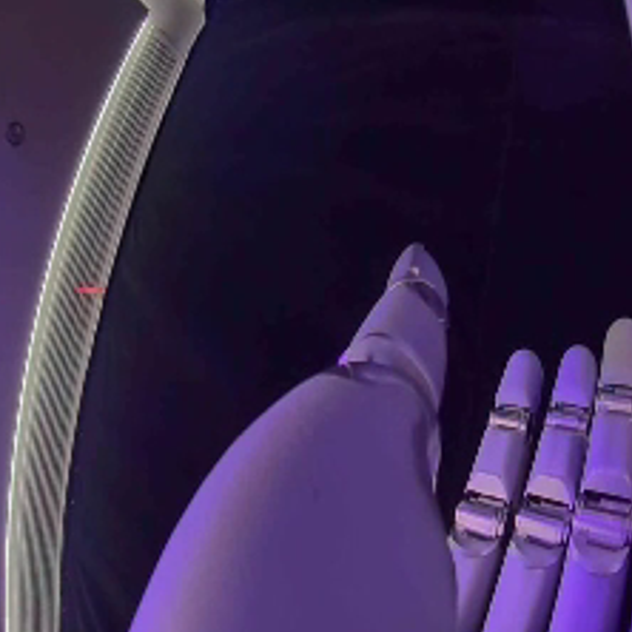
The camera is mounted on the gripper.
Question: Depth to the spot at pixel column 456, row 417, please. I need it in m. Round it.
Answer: Roughly 0.57m.

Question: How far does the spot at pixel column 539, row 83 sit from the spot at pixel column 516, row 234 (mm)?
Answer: Roughly 311mm.

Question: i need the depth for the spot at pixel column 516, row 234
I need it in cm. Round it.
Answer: Roughly 61cm.

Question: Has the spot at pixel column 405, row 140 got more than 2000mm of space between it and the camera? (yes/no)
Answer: No.

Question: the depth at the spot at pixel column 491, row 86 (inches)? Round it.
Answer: Roughly 29in.

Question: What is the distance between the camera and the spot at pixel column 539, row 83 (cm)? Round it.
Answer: Roughly 69cm.

